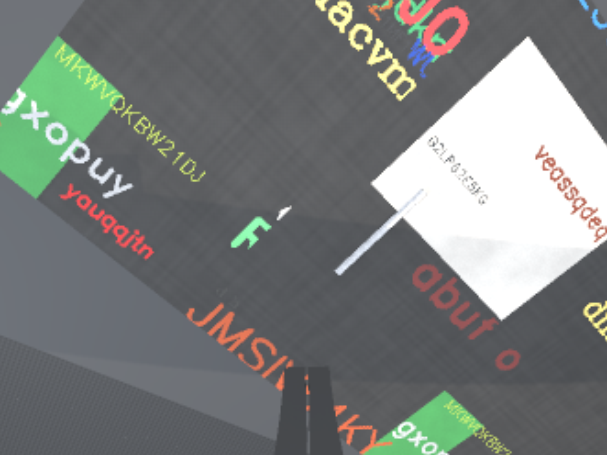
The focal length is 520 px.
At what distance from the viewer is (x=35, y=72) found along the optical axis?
30.1cm

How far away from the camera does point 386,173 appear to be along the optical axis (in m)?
0.323

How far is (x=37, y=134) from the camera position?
0.312m

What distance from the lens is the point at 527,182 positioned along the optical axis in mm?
326

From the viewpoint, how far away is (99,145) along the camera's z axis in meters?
0.315

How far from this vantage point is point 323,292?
0.349 m

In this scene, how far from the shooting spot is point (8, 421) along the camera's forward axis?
145.9 centimetres

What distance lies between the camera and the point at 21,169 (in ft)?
1.045

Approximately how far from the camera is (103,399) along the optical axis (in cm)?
144.0
